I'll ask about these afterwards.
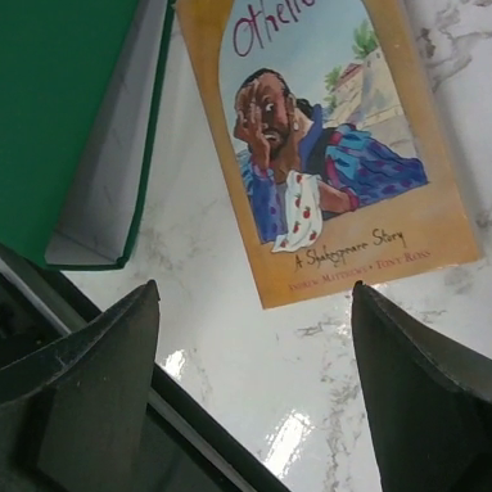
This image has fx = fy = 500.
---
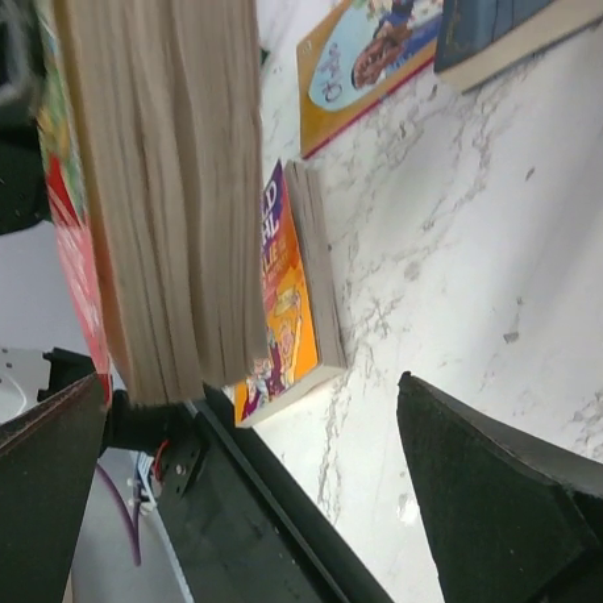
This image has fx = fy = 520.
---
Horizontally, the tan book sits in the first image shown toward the right.
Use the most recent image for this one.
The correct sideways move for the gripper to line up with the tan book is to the left.
